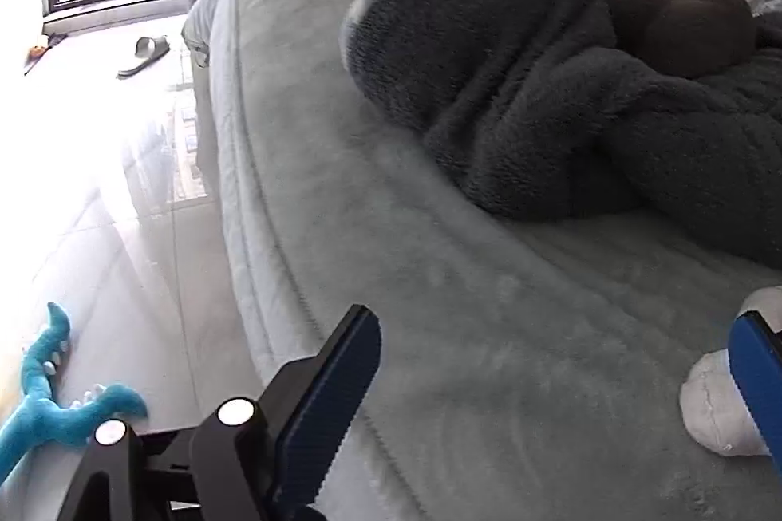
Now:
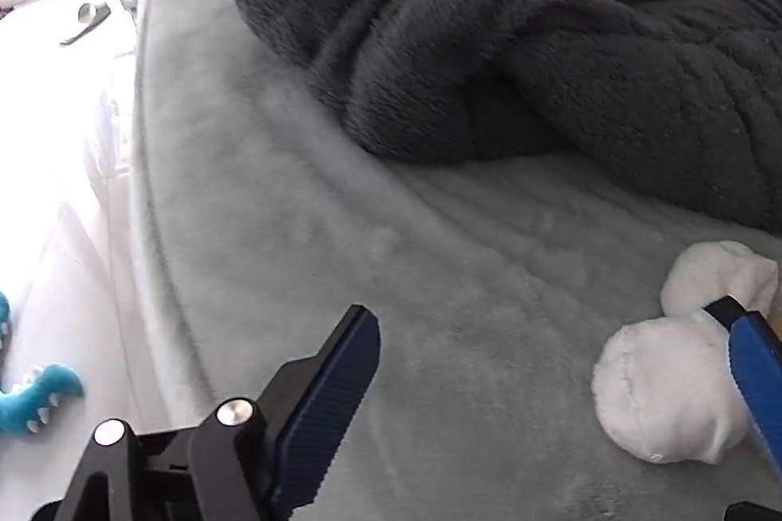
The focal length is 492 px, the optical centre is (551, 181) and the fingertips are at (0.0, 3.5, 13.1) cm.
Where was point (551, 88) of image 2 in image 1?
[645, 159]
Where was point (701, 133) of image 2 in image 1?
[762, 195]
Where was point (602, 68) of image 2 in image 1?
[686, 143]
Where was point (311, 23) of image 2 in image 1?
[430, 93]
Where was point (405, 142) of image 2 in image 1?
[519, 202]
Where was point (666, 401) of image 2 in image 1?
[734, 404]
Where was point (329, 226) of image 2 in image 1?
[460, 273]
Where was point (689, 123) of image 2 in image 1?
[753, 186]
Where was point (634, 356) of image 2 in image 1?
[711, 373]
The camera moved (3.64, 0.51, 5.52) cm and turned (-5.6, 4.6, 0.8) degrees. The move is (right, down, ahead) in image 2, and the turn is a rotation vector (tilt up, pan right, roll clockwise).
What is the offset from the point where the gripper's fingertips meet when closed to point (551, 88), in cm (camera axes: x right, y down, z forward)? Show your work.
Same point in image 1: (645, 159)
Lens distortion: small
With the camera's turn undone = (645, 159) rotated by (5.6, -4.6, -0.8) degrees = (605, 110)
Parallax in x = 605 - 551 = 54 px
Pixels from centre = 605 - 551 = 54 px
Depth = (focal length * move right - pixels from centre * move ahead) / parallax = (492 * 3.64 - 54 * 5.52) / 54 = (1790.88 - 298.08) / 54 = 1492.8 / 54 = 27.6 cm
Right of the camera = (x - centre x) * depth / focal length = (551 - 551) * 27.6 / 492 = 0.0 cm
Down from the camera = (y - centre y) * depth / focal length = (88 - 181) * 27.6 / 492 = -5.2 cm
Offset = (right, down, depth) - fingertips = (0.0, -5.2, 27.6) - (0.0, 3.5, 13.1) = (0.0, -8.7, 14.5) cm
Would closing now pinch that exact spot? no
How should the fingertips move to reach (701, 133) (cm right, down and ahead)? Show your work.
Same point in image 1: (762, 195)
Lens distortion: too large to triangulate
Estimated depth: about 31.6 cm
Right of the camera: about 10.0 cm
Down from the camera: about -3.2 cm
Offset = (right, down, depth) - fingertips = (10.0, -3.2, 31.6) - (0.0, 3.5, 13.1) = (10.0, -6.7, 18.5) cm
Would closing now pinch that exact spot? no
